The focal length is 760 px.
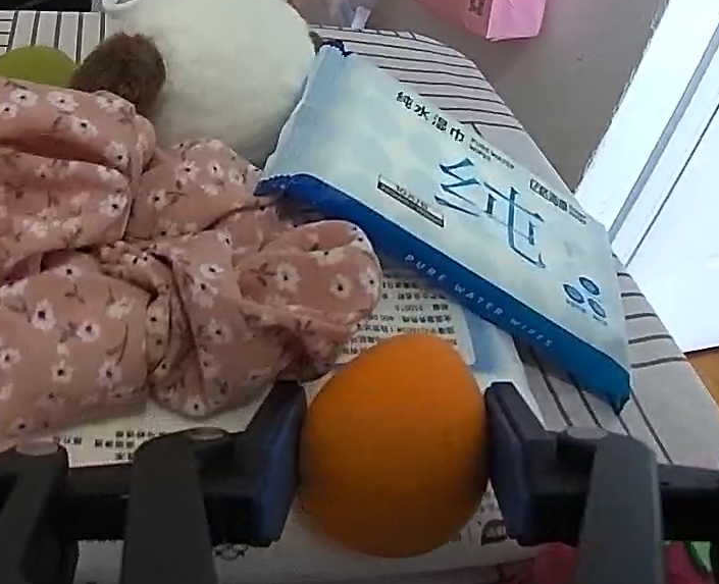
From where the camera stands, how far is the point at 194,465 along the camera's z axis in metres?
0.10

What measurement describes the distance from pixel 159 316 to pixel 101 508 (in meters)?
0.06

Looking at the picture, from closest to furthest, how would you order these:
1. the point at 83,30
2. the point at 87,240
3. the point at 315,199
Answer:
the point at 87,240, the point at 315,199, the point at 83,30

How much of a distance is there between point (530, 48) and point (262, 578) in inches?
31.90

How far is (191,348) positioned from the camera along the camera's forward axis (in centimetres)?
15.2

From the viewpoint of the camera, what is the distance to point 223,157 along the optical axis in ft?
0.63

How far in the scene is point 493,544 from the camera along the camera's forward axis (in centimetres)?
16.5

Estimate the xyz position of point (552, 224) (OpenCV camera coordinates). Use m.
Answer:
(0.064, -0.022, 0.246)

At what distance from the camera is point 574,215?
261mm

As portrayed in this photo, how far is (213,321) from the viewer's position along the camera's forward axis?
0.14 meters

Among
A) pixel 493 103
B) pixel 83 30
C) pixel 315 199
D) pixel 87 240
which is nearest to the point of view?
pixel 87 240

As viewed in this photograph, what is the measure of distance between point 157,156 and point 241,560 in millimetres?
96

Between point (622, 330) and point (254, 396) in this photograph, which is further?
point (622, 330)

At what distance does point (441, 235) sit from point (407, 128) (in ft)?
0.15

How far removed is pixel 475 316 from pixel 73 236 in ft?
0.37

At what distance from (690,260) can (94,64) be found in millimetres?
979

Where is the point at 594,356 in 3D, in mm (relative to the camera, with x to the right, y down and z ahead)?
(68, 19, 216)

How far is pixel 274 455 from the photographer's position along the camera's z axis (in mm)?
117

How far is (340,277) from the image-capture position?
0.523ft

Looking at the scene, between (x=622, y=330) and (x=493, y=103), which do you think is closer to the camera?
(x=622, y=330)

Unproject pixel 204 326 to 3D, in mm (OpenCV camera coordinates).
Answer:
(-30, 7, 145)

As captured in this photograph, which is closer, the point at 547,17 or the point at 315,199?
the point at 315,199

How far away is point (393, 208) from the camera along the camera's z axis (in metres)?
0.20
